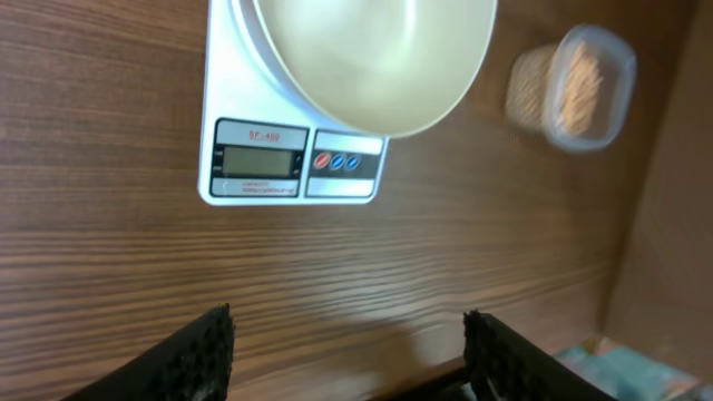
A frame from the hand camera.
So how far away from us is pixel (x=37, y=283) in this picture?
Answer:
21.9cm
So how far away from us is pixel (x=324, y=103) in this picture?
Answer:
23.6cm
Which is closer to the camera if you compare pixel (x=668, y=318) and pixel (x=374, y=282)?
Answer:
pixel (x=374, y=282)
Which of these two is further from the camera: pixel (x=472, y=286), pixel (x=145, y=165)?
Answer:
pixel (x=472, y=286)
